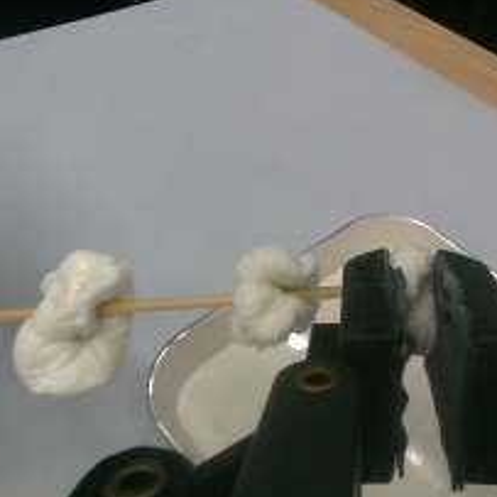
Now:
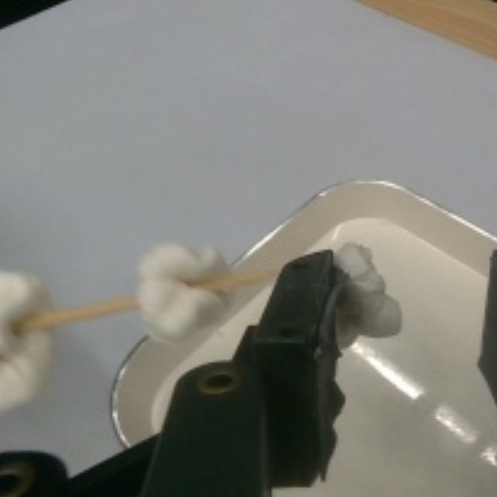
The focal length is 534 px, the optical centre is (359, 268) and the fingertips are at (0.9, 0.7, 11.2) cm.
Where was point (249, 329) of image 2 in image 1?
[323, 327]
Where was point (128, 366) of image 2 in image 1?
[161, 360]
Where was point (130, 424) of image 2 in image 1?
[164, 418]
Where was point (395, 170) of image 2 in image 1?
[421, 209]
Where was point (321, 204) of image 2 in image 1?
[355, 231]
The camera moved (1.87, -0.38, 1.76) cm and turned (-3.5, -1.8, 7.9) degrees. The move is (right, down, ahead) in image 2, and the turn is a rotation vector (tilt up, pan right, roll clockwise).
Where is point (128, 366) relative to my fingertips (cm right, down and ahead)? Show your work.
Same point in image 1: (161, 360)
Lens distortion: small
Without the rotation = (161, 360) rotated by (3.5, 1.8, -7.9) degrees = (194, 351)
Disparity in x = 194 - 128 = 66 px
Pixels from centre = 194 - 359 = -165 px
Depth = (focal length · move right - pixels from centre · move ahead) / disparity = (534 · 1.87 - (-165) · 1.76) / 66 = (998.58 - (-290.4)) / 66 = 1288.98 / 66 = 19.5 cm
Right of the camera = (x - centre x) · depth / focal length = (128 - 359) · 19.5 / 534 = -8.4 cm
Down from the camera = (y - centre y) · depth / focal length = (366 - 268) · 19.5 / 534 = 3.6 cm
From the fingertips = (right, down, depth) - fingertips = (-8.4, 3.6, 19.5) - (0.9, 0.7, 11.2) = (-9.3, 2.9, 8.3) cm
Would the fingertips close on that exact spot? no
